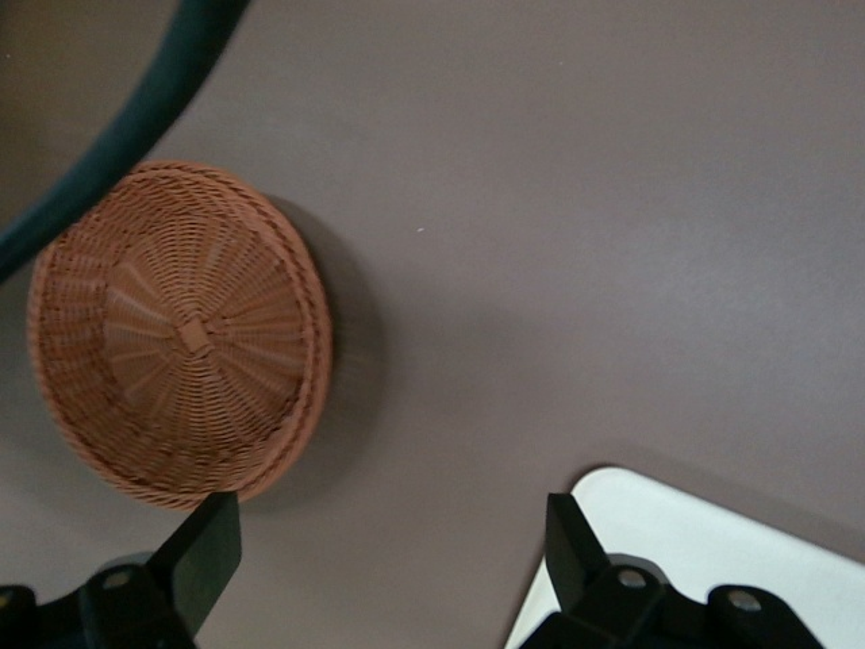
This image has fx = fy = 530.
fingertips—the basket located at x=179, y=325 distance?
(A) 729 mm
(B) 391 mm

B

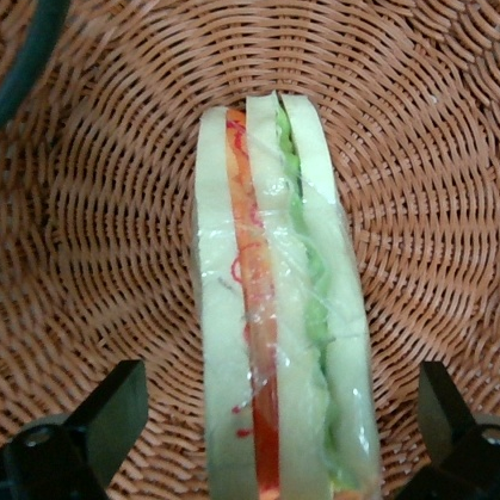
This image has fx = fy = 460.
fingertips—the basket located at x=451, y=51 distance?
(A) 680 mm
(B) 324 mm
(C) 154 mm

C

